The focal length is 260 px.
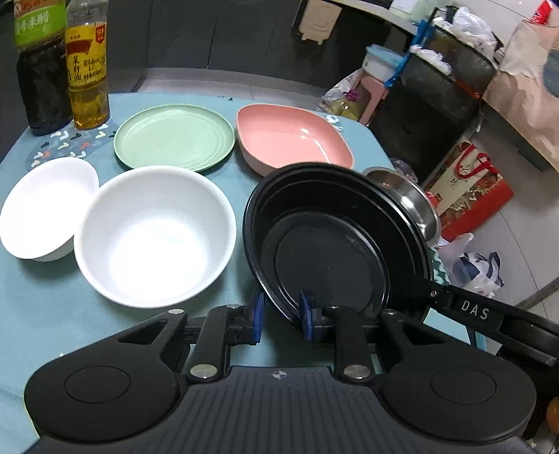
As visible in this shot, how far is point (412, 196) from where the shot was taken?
1.085ft

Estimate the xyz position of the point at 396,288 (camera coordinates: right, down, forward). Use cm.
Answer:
(10.4, 4.8, 21.2)

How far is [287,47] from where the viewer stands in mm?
1317

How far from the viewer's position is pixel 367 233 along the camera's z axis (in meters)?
0.24

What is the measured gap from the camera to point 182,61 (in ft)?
4.23

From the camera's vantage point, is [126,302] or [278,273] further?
[278,273]

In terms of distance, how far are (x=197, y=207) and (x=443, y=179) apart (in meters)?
1.05

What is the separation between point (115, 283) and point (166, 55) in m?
1.65

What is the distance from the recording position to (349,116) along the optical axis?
1154 millimetres

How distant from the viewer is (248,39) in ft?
4.07

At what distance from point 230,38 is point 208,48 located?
5.63 inches

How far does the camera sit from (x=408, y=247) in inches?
8.53

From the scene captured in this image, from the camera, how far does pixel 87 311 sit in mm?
156

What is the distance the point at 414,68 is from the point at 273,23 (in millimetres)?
929

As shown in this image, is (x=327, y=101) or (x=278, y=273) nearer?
(x=278, y=273)

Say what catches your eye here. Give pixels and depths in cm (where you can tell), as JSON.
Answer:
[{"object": "pink dish", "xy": [290, 140], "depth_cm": 34.0}, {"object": "green plate", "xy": [175, 136], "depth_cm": 28.7}, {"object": "small white bowl", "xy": [45, 206]}, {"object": "wide black bowl", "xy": [332, 251], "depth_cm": 22.8}, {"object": "large white bowl", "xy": [154, 238], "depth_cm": 20.0}]

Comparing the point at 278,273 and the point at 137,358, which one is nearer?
the point at 137,358

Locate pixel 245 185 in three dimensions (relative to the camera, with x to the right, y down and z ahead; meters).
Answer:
(-0.036, -0.051, 0.274)
